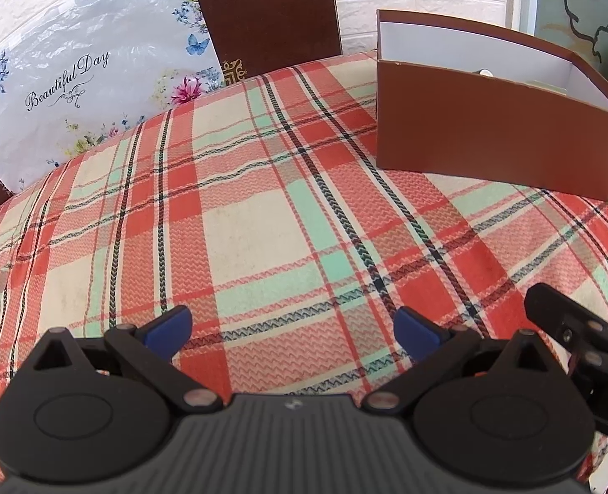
What's the distance to the flowered plastic cover at (72,92) from the camera position, in inches? A rough figure will do. 13 inches.
Depth of the spot at pixel (30,182) minus depth of the spot at pixel (368,289), in inches? A rough figure will do. 8 inches.
Calculate the distance from the spot at pixel (396,270) to the spot at pixel (521,223). Use inches. A rough figure will do. 5 inches.
